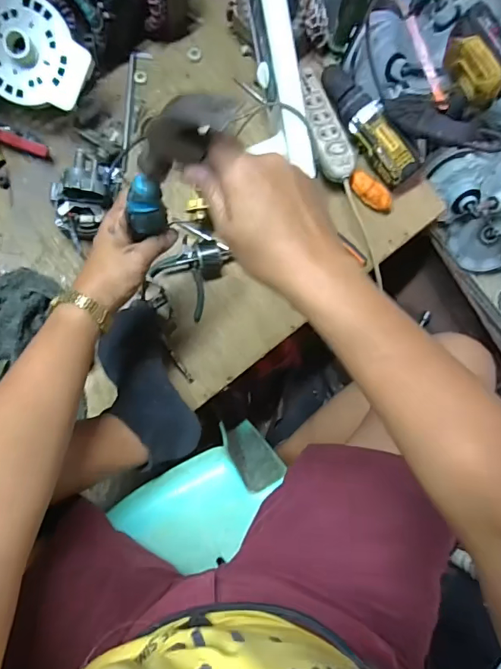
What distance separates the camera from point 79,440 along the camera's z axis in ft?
1.360

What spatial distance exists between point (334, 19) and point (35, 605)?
0.860 metres

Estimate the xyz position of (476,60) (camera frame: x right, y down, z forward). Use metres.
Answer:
(0.298, -0.360, 0.634)

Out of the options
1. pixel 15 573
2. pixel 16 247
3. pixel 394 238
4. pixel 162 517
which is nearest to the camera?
pixel 15 573

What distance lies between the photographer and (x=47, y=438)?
1.014ft

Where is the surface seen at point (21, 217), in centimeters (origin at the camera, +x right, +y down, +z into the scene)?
(-31.9, -15.9, 61.0)

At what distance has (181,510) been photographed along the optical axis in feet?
1.692

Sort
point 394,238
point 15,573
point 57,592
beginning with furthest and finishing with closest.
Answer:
point 394,238 > point 57,592 > point 15,573

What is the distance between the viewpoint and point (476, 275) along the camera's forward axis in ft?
2.965

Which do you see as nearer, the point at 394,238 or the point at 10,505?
the point at 10,505

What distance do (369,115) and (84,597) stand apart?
67.7 centimetres

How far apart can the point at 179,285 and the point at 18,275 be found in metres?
0.214

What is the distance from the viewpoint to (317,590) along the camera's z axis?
1.359 feet

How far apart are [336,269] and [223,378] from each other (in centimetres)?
36.1

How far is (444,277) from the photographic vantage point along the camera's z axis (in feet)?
2.887

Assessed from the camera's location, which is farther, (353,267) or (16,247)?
(16,247)

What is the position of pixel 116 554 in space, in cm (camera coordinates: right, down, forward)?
(-12.4, 20.4, 39.3)

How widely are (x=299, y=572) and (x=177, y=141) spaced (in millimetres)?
391

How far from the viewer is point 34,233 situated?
24.00 inches

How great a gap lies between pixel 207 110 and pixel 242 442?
0.558m

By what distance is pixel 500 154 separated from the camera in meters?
0.757

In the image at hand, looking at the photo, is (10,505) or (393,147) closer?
(10,505)

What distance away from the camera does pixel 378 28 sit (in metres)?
0.760
